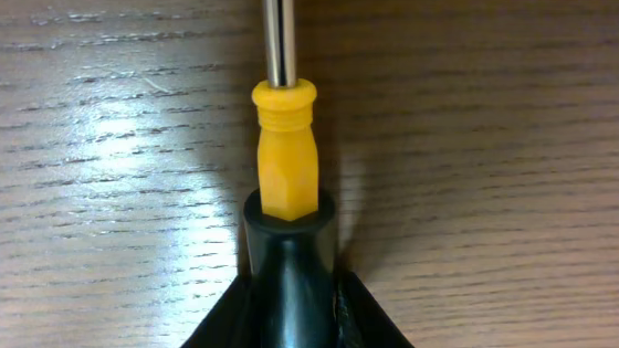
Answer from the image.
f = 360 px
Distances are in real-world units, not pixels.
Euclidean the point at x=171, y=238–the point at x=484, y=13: 8.0 cm
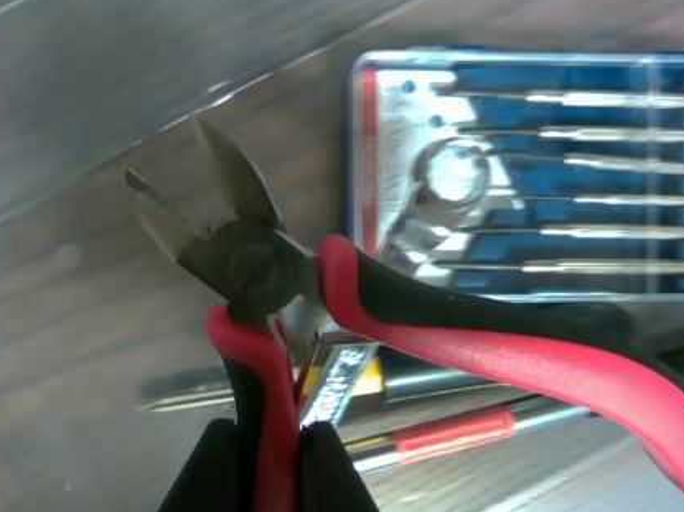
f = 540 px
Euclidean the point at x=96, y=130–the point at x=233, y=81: 4.5 cm
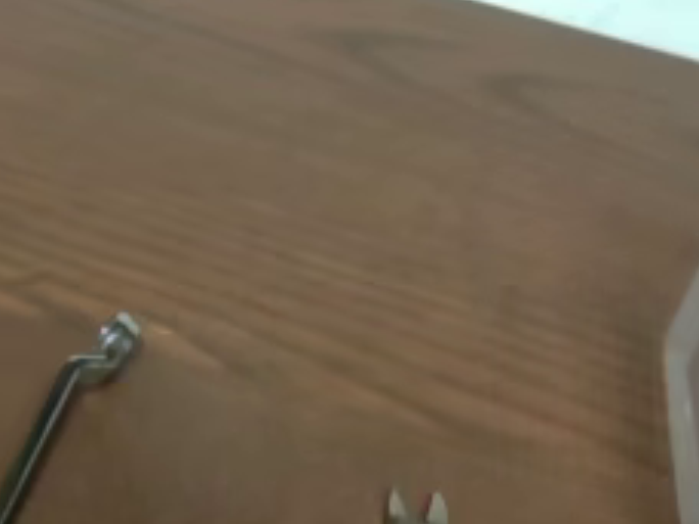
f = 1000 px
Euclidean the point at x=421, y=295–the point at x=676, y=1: 29.4 cm
